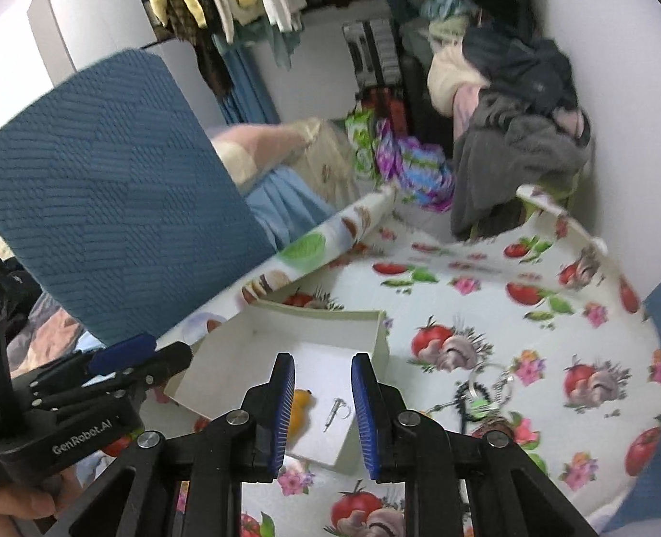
Prompt: How much distance separates the camera from the spot at (298, 415)?
Response: About 36.5 centimetres

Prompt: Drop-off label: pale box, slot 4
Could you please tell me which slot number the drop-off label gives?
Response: The label gives slot 4.

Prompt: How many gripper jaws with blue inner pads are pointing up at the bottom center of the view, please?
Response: Two

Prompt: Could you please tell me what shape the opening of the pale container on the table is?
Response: Rectangular

Prompt: is the surface at (236, 276) closer than 30 centimetres to the camera
Return a boolean.
Response: False

Prompt: Tell me how far it is between the blue textured cushion at (105, 206) and the surface at (236, 276).
Response: About 26.9 centimetres

Prompt: What's the extra depth of the tomato-and-mushroom printed tablecloth at (489, 302) beyond the blue textured cushion at (105, 206)?
Response: About 11.0 centimetres

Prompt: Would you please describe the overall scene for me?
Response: A gripper is working over a table covered with a cloth printed with food and flowers, where a few small items lie in and around a pale box. Behind the table is a cluttered room with hanging clothes, a suitcase and a large pile of clothing.

